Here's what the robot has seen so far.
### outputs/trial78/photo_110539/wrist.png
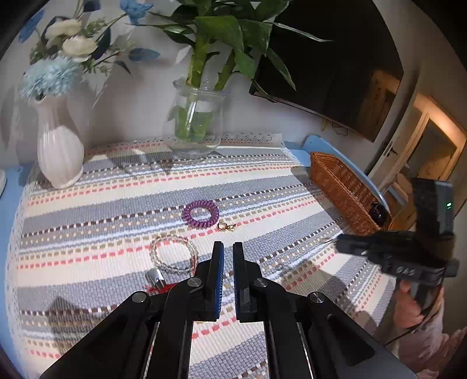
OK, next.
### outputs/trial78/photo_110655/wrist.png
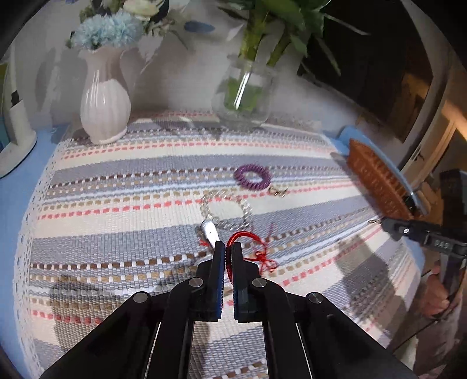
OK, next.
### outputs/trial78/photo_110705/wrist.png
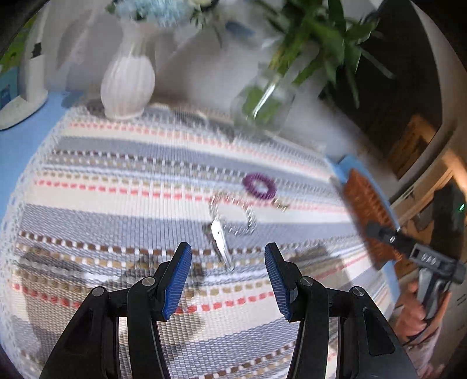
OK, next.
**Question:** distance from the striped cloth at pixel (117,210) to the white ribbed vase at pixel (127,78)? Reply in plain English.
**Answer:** About 187 millimetres apart.

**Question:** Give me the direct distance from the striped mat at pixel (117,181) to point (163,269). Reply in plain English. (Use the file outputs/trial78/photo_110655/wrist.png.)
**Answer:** The distance is about 137 millimetres.

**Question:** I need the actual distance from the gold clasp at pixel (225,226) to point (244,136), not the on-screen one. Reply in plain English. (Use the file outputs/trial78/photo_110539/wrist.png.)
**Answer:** Around 333 millimetres, point to point.

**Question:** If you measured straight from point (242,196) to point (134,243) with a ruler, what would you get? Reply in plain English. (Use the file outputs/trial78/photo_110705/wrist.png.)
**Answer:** I'd say 156 millimetres.

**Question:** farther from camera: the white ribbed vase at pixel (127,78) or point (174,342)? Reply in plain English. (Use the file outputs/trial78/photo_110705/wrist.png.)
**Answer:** That's the white ribbed vase at pixel (127,78).

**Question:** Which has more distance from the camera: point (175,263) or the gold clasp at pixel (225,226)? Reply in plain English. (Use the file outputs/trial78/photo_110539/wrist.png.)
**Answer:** The more distant is the gold clasp at pixel (225,226).

